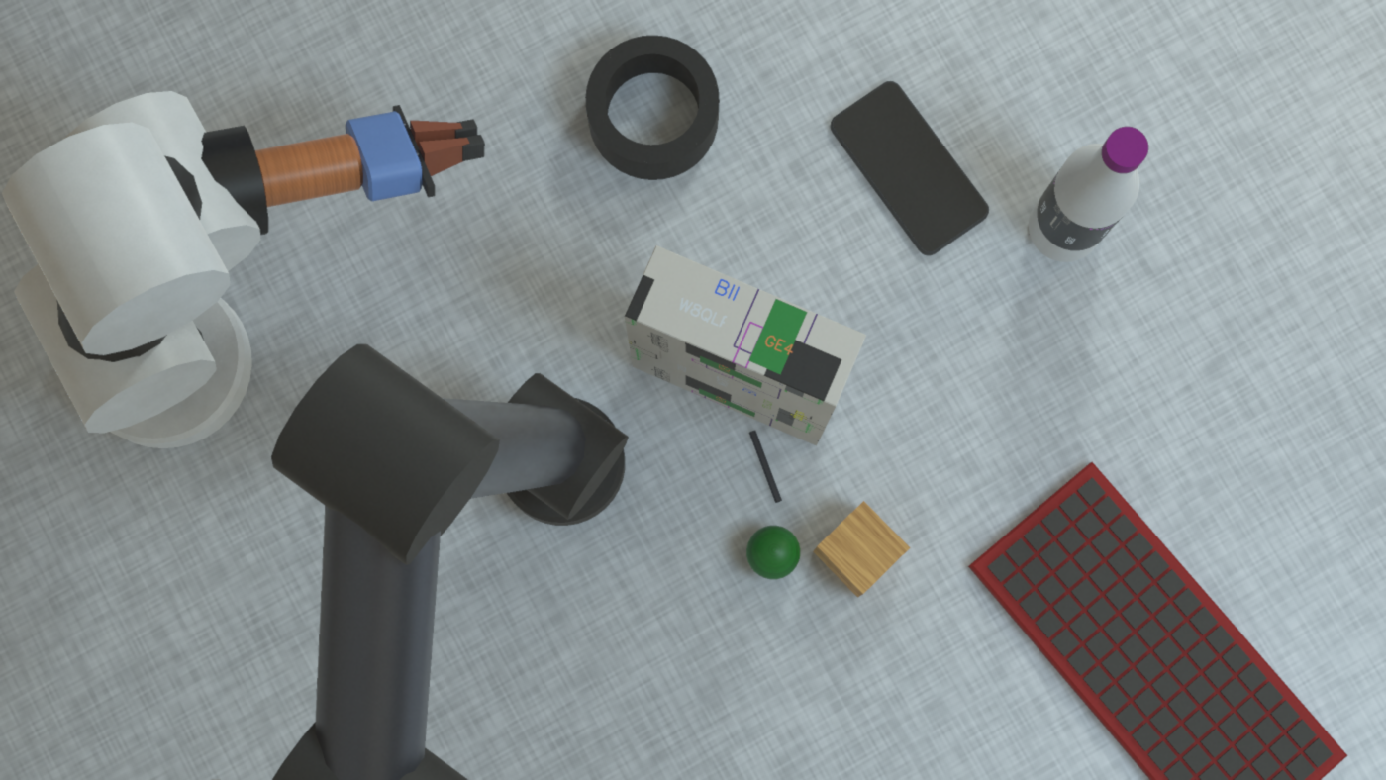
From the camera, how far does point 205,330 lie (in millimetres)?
1544

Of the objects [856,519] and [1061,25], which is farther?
[1061,25]

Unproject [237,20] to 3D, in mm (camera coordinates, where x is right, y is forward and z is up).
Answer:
(-381, 1622, 309)

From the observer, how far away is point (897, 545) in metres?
1.501

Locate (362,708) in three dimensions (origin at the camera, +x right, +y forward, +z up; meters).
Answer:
(-0.169, 0.991, -0.163)

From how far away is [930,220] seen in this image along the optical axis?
5.207 ft

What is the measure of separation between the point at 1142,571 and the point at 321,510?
65.6 centimetres

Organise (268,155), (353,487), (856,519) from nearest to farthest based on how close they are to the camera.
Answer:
(353,487)
(268,155)
(856,519)

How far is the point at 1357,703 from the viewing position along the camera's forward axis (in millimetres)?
1533

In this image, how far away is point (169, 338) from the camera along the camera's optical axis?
1.394 m

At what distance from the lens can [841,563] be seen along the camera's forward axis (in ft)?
4.918

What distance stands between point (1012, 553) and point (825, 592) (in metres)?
0.151

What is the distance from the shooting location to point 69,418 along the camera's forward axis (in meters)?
1.567

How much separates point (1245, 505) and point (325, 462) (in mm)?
883

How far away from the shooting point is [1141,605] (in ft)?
5.024

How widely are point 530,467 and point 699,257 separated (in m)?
0.424

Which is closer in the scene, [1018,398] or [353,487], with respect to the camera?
[353,487]

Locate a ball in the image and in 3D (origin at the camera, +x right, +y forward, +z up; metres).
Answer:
(773, 552), at (0.063, 1.509, -0.127)
